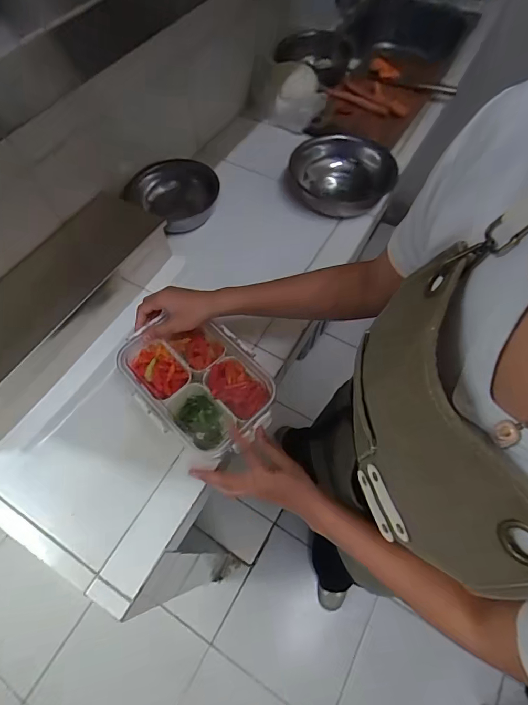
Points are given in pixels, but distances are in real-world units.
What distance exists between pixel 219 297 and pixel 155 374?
0.503ft

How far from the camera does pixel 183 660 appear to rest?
1.145 meters

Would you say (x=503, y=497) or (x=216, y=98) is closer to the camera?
(x=503, y=497)

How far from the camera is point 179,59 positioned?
926mm

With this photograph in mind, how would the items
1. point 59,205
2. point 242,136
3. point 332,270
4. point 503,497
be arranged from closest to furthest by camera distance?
point 503,497, point 332,270, point 59,205, point 242,136

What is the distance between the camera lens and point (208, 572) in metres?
1.252

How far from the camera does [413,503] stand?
288 mm

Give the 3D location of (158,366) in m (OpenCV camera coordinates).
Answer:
(-0.162, 0.022, 0.566)

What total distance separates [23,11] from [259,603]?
1467mm

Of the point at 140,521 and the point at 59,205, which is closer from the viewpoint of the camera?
the point at 140,521

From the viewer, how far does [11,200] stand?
54.1cm

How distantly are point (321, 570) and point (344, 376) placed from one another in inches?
25.46

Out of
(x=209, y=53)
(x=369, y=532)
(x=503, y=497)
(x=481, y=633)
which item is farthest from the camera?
(x=209, y=53)

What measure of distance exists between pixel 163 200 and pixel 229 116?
617mm

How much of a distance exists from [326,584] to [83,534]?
97.3 centimetres

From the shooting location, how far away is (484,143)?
0.255m

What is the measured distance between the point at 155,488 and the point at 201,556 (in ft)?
2.858

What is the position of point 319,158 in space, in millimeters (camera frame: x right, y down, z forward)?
(124, -428, 820)

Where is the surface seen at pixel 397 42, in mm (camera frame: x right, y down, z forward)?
(474, -1098, 1314)

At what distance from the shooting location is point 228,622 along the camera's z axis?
3.944 ft

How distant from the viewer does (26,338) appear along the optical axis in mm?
645

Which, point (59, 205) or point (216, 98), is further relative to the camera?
point (216, 98)

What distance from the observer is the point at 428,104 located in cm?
95.8
